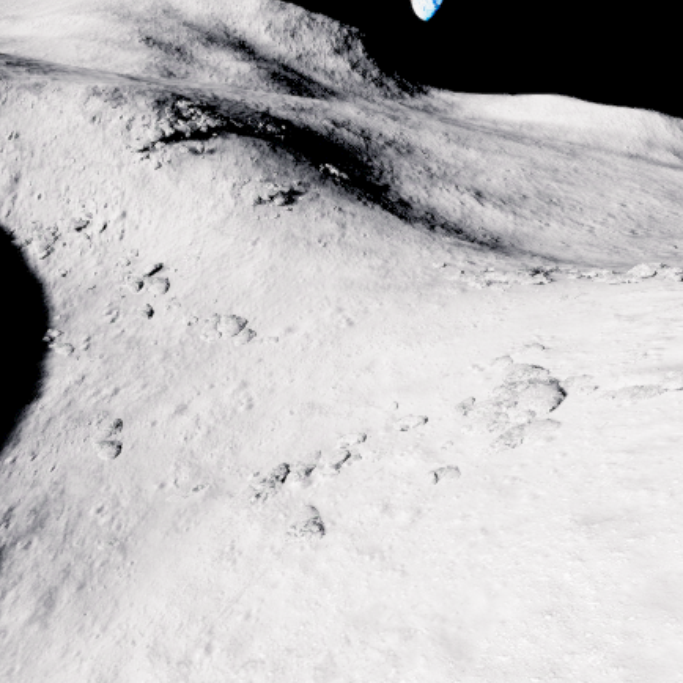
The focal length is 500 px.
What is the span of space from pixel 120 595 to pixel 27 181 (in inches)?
1670

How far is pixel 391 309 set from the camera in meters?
29.5

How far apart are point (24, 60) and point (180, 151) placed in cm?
4424

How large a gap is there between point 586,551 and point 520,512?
79.9 inches

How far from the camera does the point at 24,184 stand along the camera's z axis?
4426cm

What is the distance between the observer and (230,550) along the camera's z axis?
48.7ft

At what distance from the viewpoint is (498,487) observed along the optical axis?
1213cm

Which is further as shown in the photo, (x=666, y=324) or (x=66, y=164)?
(x=66, y=164)

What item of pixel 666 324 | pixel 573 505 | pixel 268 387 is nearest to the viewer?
pixel 573 505

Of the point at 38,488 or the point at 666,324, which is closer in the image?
the point at 666,324

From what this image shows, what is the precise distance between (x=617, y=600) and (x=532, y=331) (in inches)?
568

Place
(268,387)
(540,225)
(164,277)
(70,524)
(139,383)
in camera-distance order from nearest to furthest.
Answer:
(70,524), (268,387), (139,383), (164,277), (540,225)

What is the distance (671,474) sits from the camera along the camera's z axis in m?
9.51

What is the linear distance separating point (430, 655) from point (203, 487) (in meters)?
12.3

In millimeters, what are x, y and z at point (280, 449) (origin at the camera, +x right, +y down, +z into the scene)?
(-2367, 4207, 19746)

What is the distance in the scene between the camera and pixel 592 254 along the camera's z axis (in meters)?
44.8

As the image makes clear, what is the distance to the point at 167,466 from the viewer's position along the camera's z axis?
21.1 m

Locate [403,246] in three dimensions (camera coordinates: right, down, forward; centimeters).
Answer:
(495, -760, 4002)

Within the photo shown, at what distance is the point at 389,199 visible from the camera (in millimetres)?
54830

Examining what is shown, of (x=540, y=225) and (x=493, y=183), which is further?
(x=493, y=183)

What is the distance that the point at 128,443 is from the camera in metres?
23.4

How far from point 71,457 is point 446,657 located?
19926 mm

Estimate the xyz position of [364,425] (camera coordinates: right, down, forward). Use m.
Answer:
(0.87, 3.22, 19.27)
